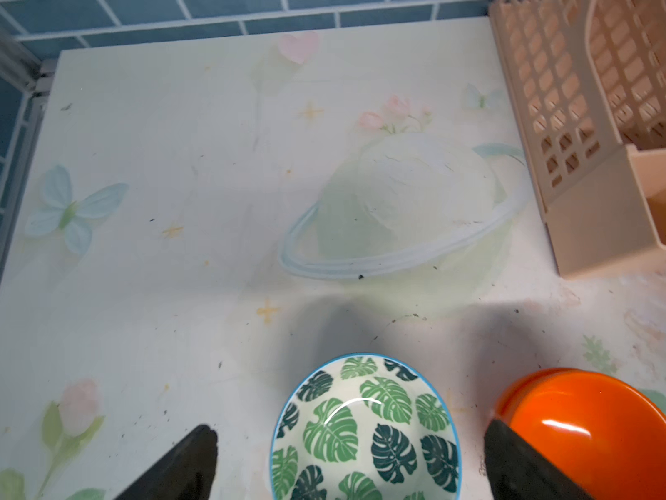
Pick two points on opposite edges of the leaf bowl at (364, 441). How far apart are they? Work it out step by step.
True size ~ 11.7 cm
Edges: (276, 426), (454, 426)
Size in the image = 454 - 276 = 178 px
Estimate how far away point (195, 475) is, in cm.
7.9
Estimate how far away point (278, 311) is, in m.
0.270
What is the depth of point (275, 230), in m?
0.290
